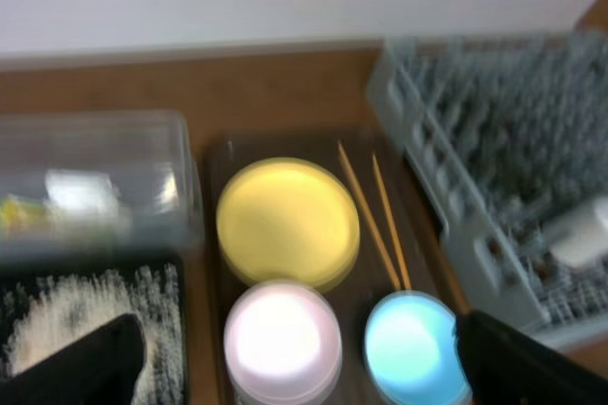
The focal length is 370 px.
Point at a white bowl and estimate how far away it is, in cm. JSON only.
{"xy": [284, 344], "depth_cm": 40.8}
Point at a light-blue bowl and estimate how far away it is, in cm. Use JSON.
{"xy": [411, 353], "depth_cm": 42.6}
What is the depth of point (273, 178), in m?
0.520
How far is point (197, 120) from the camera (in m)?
0.564
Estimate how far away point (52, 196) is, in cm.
42.7
